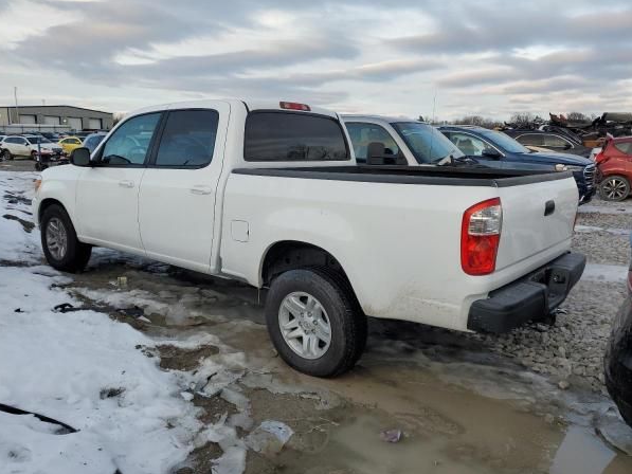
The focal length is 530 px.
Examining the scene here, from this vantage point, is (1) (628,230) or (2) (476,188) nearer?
(2) (476,188)

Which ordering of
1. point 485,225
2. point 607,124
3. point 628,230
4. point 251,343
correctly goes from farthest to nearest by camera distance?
point 607,124 → point 628,230 → point 251,343 → point 485,225

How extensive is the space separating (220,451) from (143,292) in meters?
2.86

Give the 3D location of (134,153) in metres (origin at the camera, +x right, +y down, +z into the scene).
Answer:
(-1.73, -0.79, 5.00)

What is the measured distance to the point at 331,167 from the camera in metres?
4.89

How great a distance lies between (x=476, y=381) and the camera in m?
3.69

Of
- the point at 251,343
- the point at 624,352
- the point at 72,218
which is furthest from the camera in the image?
the point at 72,218

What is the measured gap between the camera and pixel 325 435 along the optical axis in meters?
3.02

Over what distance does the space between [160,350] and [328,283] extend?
1460 mm

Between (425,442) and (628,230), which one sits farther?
(628,230)

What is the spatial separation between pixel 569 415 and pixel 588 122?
99.7 feet

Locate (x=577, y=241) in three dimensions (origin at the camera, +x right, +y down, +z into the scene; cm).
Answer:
(405, 7, 817)

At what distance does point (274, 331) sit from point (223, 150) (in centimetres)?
147

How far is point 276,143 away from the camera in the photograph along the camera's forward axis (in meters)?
4.52

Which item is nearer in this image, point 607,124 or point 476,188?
point 476,188

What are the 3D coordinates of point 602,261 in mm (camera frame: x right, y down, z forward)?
(3746, 324, 6895)

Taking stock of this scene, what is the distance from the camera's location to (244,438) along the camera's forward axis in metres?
2.94

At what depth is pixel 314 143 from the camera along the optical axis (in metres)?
4.93

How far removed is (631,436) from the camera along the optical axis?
303cm

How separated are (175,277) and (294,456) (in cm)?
354

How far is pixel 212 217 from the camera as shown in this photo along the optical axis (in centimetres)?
413

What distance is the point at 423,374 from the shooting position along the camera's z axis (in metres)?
3.80

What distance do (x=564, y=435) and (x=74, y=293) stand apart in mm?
4390
